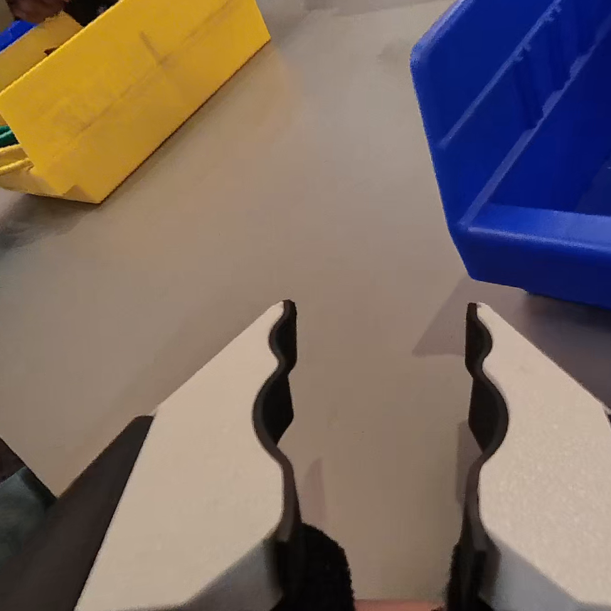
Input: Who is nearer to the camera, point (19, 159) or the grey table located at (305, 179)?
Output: It looks like the grey table located at (305, 179) is nearer.
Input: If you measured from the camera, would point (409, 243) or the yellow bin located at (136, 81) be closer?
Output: Point (409, 243) is closest.
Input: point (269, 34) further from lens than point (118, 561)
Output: Yes.
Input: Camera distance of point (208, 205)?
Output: I'd estimate 0.396 m.
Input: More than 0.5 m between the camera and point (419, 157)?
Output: No.
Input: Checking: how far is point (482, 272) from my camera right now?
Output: It's about 0.174 m away.
